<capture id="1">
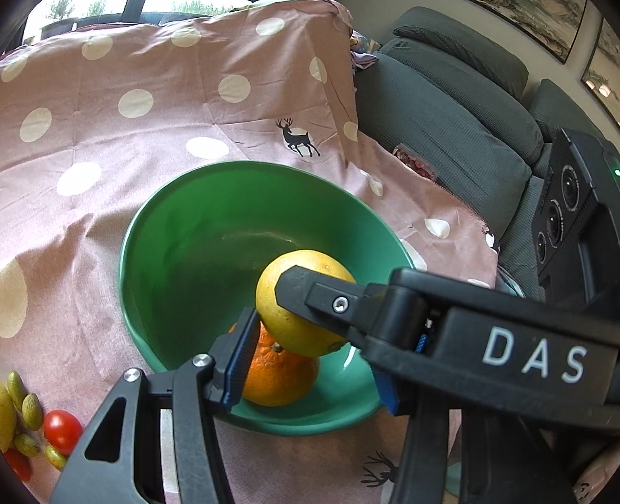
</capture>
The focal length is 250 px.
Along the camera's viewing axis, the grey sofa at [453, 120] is 21.3 inches out.
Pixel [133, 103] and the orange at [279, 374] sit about 18.1 inches from each other.
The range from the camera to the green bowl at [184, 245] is 7.4 inches.
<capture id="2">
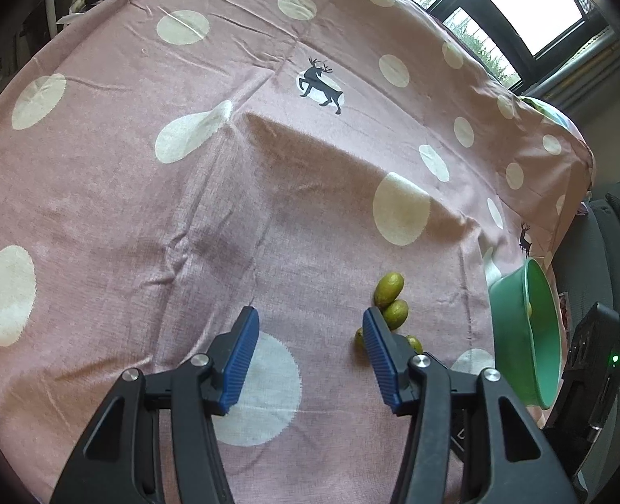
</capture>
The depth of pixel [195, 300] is 4.3 inches.
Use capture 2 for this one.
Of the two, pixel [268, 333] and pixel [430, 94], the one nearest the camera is pixel [268, 333].
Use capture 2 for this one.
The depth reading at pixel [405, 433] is 5.7 inches.
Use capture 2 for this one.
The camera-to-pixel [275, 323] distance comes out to 5.7 inches.
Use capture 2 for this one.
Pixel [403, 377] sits 2.8 inches from the camera.
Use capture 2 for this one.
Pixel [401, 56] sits 12.7 inches from the camera.
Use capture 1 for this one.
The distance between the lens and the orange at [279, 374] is 4.9 inches.
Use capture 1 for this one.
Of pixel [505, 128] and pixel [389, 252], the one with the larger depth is pixel [505, 128].
